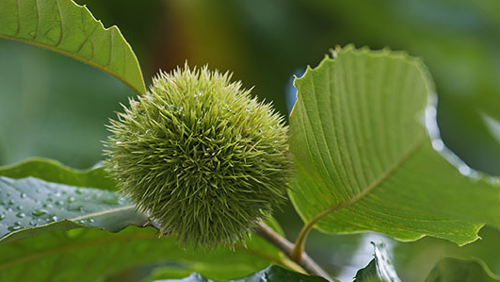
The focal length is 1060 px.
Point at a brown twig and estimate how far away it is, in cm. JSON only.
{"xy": [290, 250], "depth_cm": 32.6}
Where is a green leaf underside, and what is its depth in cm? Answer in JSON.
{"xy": [381, 155], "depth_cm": 26.1}
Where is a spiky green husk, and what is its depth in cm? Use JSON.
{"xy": [200, 157], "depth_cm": 30.2}
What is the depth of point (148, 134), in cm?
30.7
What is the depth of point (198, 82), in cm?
31.3
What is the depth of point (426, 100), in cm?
23.8
